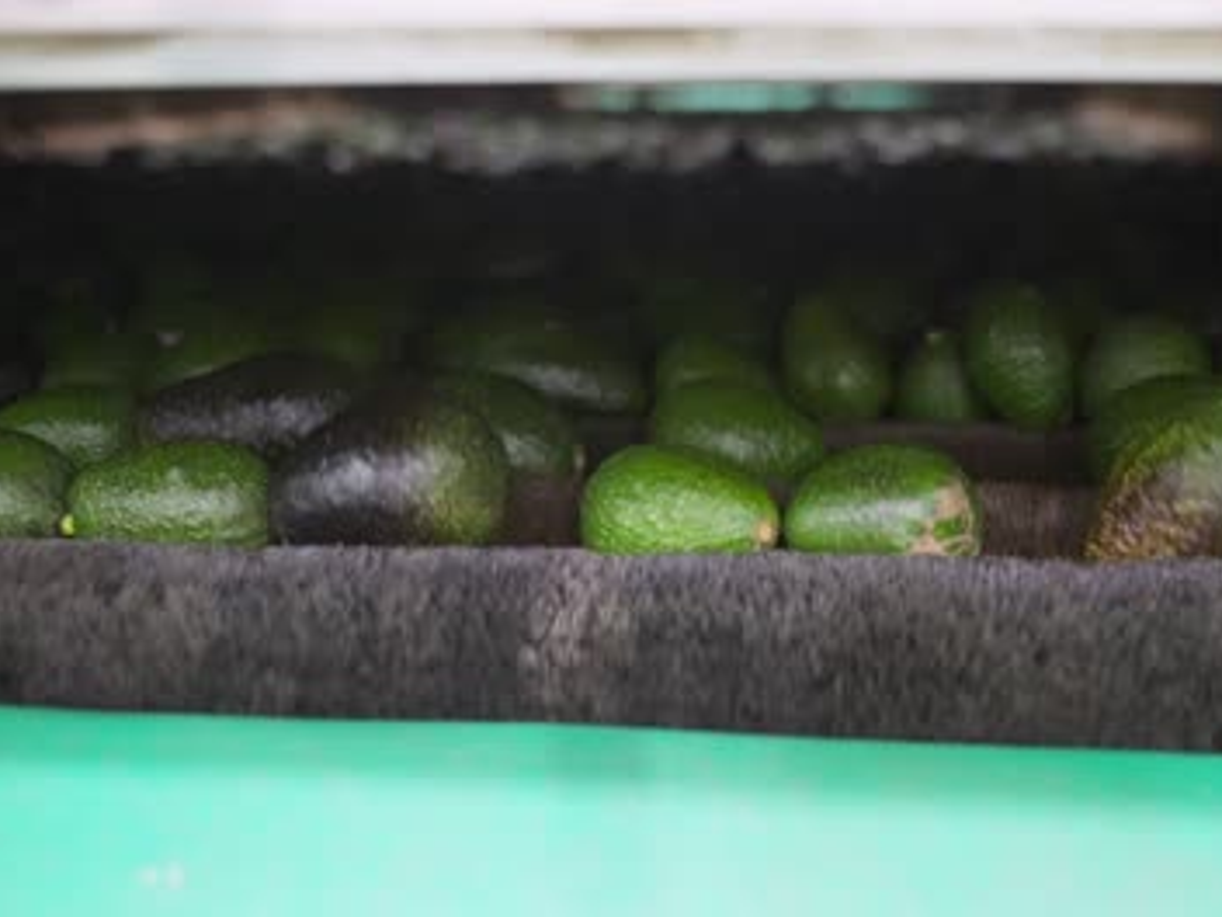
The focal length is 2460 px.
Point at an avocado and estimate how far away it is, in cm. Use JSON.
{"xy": [394, 477], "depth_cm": 98.7}
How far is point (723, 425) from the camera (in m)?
1.110
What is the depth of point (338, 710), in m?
0.936
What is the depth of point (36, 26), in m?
0.875
